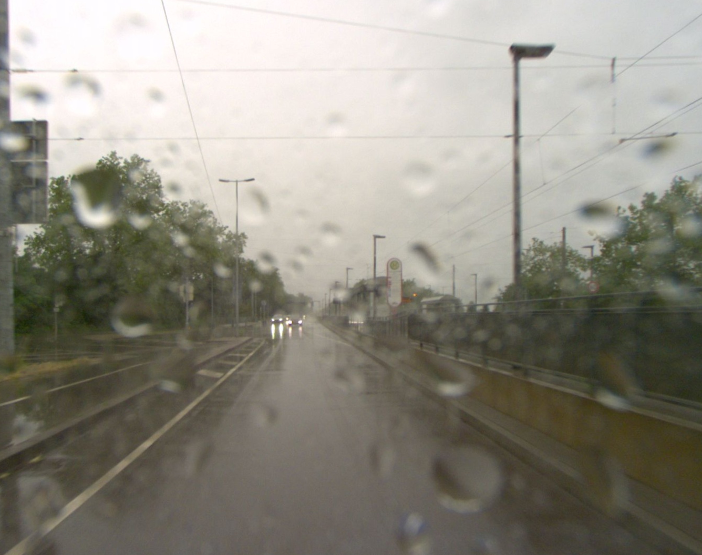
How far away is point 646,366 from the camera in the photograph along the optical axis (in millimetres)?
4206

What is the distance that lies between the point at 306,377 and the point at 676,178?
1651 inches

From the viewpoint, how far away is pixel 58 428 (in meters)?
6.02

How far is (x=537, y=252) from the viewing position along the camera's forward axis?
63.6 metres

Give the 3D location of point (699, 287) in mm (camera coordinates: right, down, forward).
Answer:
(28300, 1131, 45781)

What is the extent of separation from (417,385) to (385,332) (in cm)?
812

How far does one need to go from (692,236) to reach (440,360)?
122 feet

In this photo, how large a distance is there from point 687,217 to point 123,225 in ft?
151

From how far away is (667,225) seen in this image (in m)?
42.9

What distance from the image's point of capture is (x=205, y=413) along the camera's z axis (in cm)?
793

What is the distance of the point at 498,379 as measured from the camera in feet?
23.0

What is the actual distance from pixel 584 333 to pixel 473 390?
300 cm

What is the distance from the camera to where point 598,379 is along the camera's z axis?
492cm

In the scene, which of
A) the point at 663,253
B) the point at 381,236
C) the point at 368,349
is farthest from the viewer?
the point at 663,253

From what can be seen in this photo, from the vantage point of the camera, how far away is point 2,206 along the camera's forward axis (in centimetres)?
1054

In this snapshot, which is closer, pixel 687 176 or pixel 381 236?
pixel 381 236

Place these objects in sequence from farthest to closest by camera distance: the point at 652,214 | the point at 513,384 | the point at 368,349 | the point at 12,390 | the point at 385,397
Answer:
1. the point at 652,214
2. the point at 368,349
3. the point at 12,390
4. the point at 385,397
5. the point at 513,384

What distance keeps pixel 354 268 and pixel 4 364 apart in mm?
28540

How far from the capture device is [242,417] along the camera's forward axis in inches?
296

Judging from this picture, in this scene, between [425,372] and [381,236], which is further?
[381,236]

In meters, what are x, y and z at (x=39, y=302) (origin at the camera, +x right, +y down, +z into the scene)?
(-22.99, 1.73, 31.78)

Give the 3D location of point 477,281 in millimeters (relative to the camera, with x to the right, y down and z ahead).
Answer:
(10345, 588, 43849)
